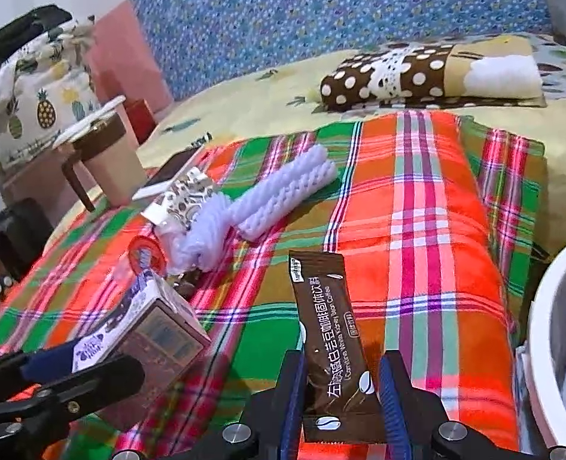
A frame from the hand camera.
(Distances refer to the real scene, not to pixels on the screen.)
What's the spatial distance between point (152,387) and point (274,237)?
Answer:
178 mm
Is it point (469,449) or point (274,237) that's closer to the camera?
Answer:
Point (469,449)
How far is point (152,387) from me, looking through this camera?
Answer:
158 mm
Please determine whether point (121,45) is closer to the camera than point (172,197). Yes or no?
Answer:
No
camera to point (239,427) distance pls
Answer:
76 mm
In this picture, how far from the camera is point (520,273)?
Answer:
348 mm
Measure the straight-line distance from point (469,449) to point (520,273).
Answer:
363 mm
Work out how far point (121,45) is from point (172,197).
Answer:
1534 mm
